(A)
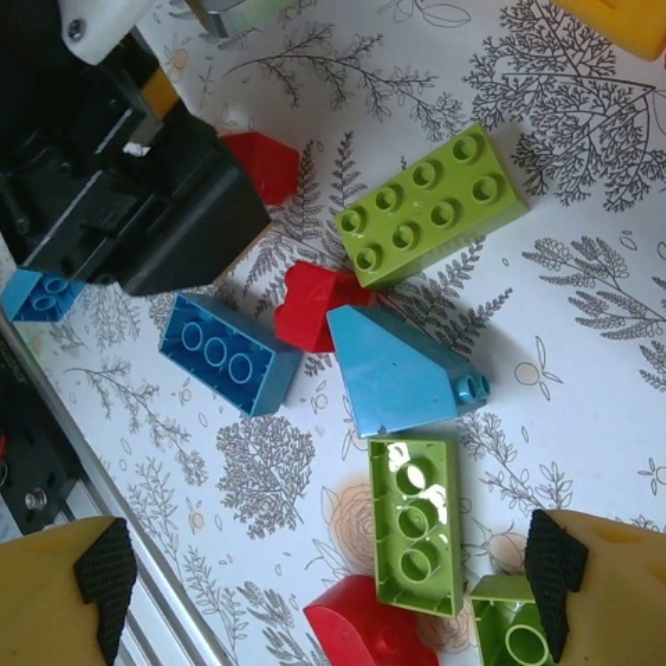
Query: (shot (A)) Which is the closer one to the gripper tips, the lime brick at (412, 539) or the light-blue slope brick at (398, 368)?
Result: the light-blue slope brick
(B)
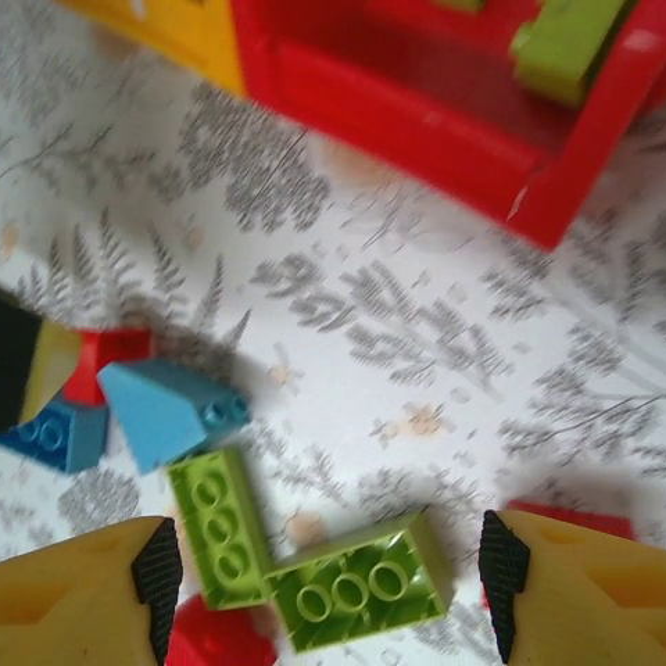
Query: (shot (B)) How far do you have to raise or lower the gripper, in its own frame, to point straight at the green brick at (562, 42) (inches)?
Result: 3.2 in up
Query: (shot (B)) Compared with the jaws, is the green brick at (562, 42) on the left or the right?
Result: right
